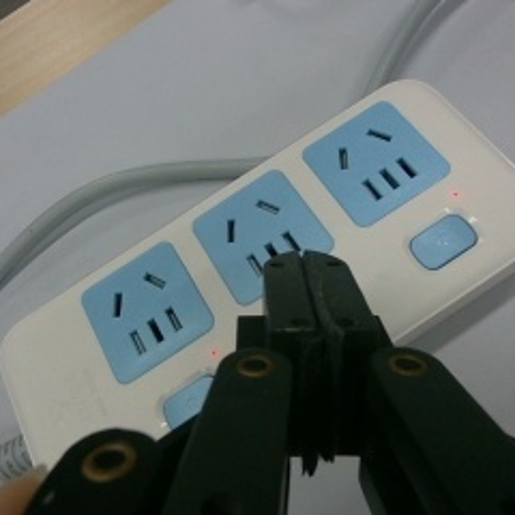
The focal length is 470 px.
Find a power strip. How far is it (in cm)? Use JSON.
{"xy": [391, 192], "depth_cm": 14.1}
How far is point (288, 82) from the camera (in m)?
0.202
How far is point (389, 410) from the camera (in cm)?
6.4
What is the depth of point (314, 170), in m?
0.149
